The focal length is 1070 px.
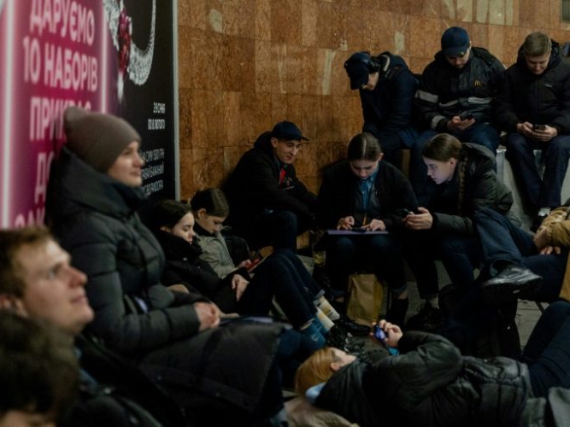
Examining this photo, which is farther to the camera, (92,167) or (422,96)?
(422,96)

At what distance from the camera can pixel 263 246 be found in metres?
7.84

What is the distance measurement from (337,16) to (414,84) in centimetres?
185

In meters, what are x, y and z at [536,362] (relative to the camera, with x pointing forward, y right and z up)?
(4.57, 1.08, -0.64)

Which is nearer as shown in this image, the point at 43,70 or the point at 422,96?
the point at 43,70

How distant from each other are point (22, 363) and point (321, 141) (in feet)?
26.9

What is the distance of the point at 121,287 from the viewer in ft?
11.8

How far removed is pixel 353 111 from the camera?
10696 millimetres

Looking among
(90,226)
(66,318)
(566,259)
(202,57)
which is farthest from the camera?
(202,57)

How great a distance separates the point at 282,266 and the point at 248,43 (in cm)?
388

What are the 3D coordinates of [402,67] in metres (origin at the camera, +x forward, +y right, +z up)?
(8.88, 0.97, 1.21)

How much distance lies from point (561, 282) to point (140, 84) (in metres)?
2.50

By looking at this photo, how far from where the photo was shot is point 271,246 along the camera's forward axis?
7.80 m

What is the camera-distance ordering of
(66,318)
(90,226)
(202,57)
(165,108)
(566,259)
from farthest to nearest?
(202,57) > (165,108) > (566,259) > (90,226) > (66,318)

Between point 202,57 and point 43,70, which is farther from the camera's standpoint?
point 202,57

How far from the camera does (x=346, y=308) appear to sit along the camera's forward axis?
23.5 ft

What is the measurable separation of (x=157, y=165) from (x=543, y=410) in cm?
306

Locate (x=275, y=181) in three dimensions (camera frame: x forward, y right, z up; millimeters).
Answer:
(8087, -71, 242)

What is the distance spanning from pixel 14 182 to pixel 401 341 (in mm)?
1744

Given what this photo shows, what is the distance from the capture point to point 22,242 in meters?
2.86

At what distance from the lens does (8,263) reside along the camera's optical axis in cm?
281

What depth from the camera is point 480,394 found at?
402cm

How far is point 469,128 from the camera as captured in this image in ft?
28.6
